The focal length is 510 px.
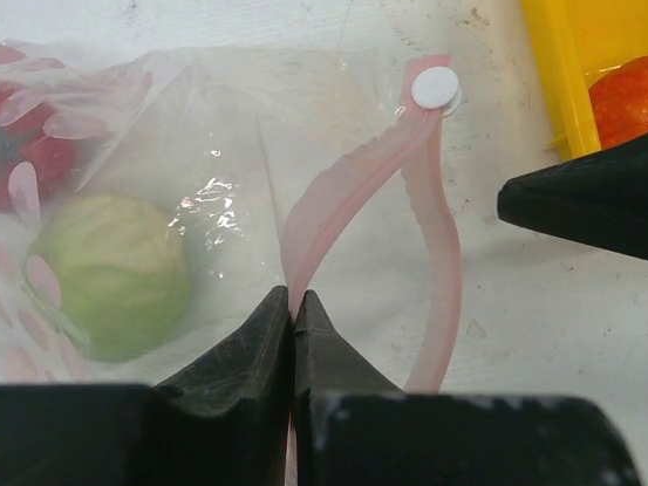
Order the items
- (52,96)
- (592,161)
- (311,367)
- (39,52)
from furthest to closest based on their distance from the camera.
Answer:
(39,52) → (52,96) → (592,161) → (311,367)

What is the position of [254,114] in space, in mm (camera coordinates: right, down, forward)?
(-47, -87, 341)

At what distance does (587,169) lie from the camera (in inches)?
5.64

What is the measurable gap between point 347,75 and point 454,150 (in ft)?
0.29

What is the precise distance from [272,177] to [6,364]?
0.22 metres

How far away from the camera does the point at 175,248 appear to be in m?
0.32

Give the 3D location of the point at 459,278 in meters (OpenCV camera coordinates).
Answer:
(0.089, 0.023, 0.335)

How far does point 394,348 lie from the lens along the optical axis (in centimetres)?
33.7

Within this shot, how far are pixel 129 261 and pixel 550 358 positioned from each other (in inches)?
10.58

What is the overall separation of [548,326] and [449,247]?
0.268 ft

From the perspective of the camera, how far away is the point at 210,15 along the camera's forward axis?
0.35 meters

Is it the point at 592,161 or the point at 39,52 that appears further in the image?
the point at 39,52

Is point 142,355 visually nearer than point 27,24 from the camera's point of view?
Yes

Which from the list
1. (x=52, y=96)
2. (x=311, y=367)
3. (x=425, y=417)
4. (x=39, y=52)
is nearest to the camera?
(x=425, y=417)

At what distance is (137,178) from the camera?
1.103ft

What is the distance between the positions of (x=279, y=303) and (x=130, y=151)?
0.25m

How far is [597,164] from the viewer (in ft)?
0.46

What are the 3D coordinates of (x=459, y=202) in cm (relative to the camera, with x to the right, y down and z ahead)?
(9.0, -2.7, 33.7)

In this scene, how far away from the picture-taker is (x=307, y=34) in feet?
1.14

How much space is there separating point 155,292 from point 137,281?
14 mm

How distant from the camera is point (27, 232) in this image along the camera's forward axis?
0.29 m

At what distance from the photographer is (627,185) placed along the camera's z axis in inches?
5.46
